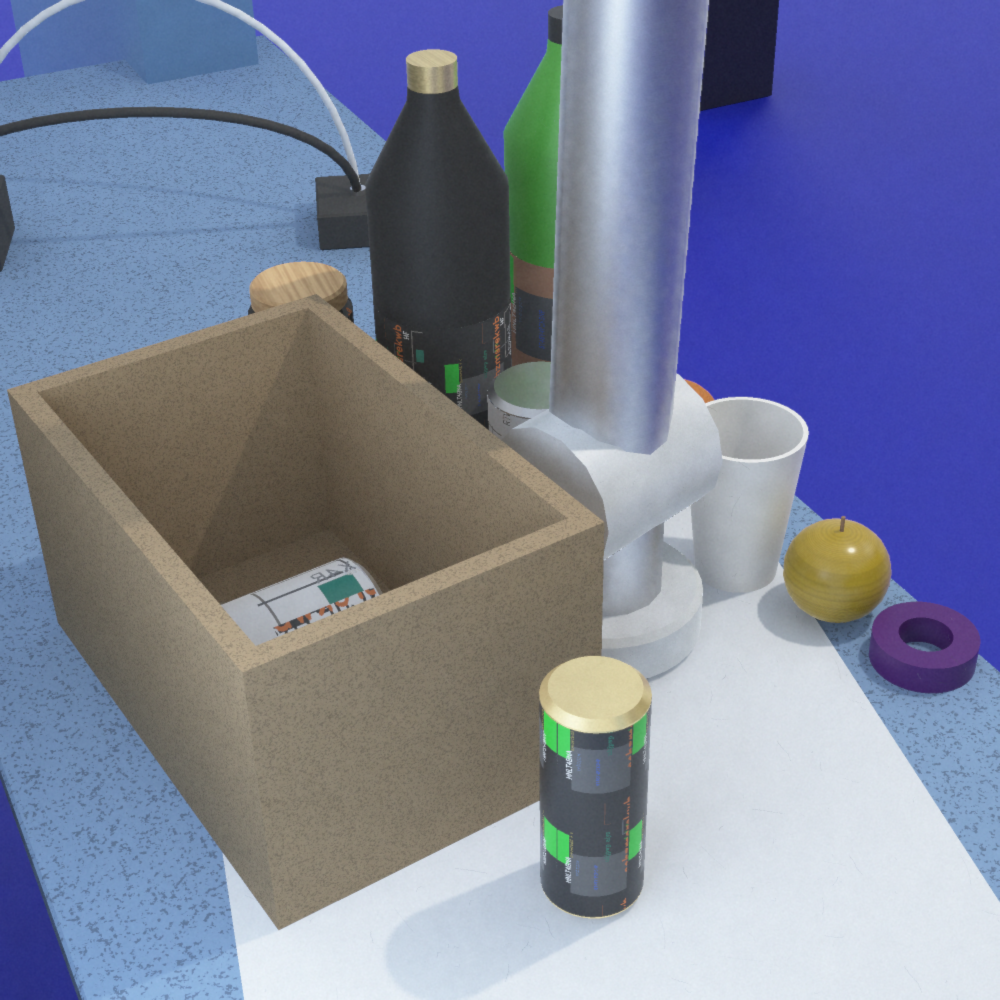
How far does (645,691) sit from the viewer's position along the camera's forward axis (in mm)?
775

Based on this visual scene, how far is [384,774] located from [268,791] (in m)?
0.066

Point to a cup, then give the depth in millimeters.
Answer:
(748, 493), 997 millimeters

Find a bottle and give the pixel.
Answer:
(441, 240)

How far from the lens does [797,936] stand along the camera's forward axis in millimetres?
822

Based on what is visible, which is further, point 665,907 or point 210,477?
point 210,477

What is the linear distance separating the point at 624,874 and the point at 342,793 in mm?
145

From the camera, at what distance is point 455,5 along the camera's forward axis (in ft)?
13.384

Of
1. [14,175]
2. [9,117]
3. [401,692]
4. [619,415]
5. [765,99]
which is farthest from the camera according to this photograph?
[765,99]

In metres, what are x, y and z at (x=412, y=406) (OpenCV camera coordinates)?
(-0.050, -0.053, 0.936)

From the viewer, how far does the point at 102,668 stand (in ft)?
3.193

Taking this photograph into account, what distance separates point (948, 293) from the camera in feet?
9.160

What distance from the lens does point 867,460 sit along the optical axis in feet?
7.800

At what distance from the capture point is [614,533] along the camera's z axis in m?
0.909

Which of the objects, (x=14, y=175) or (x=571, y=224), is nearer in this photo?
(x=571, y=224)

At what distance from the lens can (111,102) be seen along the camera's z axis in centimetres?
177.0

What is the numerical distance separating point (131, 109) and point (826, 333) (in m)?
1.570

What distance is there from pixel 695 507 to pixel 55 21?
149.2 centimetres

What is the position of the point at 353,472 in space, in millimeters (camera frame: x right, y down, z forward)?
(-92, -17, 1042)
